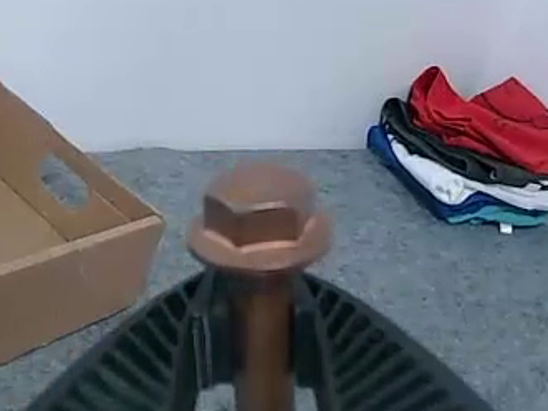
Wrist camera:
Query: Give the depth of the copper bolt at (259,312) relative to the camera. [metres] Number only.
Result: 0.116
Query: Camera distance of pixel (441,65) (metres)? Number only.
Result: 0.794
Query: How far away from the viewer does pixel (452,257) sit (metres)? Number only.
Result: 0.662
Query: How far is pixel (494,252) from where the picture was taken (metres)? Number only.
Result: 0.698
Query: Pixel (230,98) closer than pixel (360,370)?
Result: Nope.
